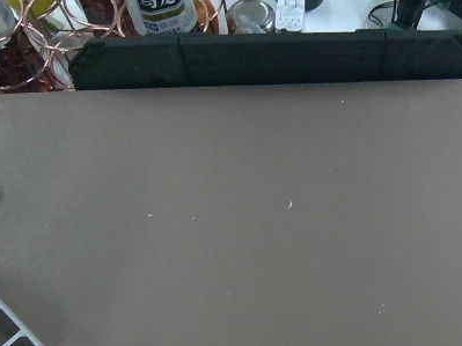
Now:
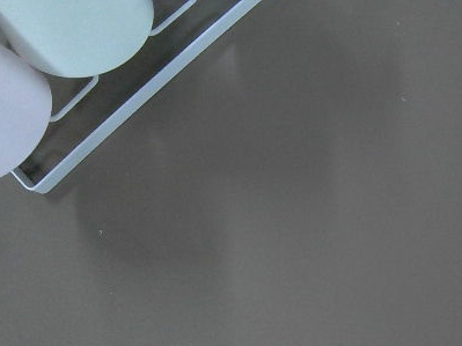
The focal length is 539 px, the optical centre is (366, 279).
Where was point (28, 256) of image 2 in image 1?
out of view
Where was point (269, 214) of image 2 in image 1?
out of view
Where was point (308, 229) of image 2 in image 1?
out of view
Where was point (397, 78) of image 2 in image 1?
out of view
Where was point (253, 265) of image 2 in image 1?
out of view
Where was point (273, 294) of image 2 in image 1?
out of view
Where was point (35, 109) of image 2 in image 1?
out of view
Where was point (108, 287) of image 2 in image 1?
out of view
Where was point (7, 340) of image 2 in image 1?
out of view
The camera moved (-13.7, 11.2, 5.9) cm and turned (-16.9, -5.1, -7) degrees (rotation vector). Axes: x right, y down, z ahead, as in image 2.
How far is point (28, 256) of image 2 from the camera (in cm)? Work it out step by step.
Same point in image 1: out of view, so can't triangulate
Estimated depth ≈ 34.0 cm
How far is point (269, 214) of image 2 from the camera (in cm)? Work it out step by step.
Same point in image 1: out of view, so can't triangulate
Estimated depth ≈ 34.4 cm
